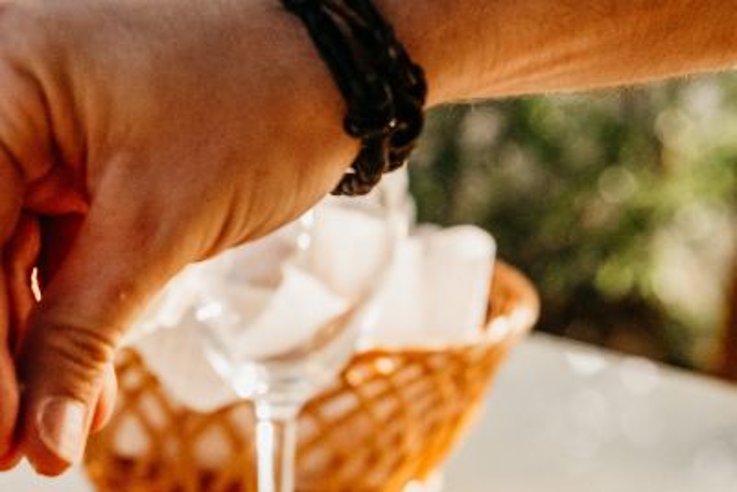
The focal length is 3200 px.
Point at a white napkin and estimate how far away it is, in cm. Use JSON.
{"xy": [310, 299], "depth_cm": 121.0}
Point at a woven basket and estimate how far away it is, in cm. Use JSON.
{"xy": [334, 441], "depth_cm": 133.0}
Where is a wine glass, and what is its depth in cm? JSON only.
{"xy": [282, 369], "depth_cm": 122.6}
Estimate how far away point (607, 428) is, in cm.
152.2
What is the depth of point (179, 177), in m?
0.96
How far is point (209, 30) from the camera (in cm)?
96.3
